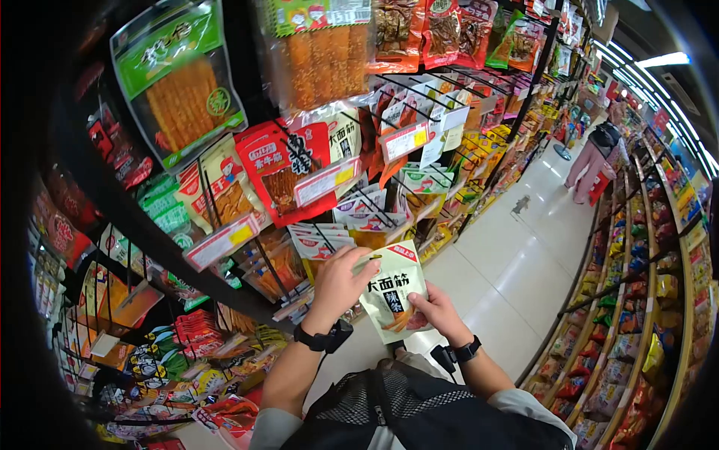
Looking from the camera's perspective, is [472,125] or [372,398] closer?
[372,398]

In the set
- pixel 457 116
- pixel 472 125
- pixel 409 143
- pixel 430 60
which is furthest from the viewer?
pixel 472 125

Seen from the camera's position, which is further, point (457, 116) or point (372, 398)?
point (457, 116)

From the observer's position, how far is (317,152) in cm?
45.1

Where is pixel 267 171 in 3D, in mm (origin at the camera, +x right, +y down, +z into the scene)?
(-225, -113, 421)

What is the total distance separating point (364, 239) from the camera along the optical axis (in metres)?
0.775

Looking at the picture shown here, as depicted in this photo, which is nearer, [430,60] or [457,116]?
[457,116]

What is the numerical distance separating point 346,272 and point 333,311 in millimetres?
67

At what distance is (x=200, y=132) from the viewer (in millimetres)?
244

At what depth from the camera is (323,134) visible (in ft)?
1.375

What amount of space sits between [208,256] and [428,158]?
0.610 m

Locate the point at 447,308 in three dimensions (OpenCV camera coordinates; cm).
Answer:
(13.4, 15.8, 41.2)

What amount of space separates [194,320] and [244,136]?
509mm

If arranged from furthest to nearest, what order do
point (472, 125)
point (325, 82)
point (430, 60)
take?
point (472, 125)
point (430, 60)
point (325, 82)

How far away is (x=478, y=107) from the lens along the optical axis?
745 mm

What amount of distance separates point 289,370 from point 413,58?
651 mm

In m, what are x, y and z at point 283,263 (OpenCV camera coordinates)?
(-0.285, 0.113, 0.653)

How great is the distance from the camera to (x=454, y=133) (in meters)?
0.684

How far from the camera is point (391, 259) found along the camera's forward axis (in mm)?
414

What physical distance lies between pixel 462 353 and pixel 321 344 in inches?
10.95

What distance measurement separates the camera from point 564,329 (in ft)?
4.026

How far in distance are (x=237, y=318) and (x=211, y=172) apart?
1.458ft

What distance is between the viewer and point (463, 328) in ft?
1.312
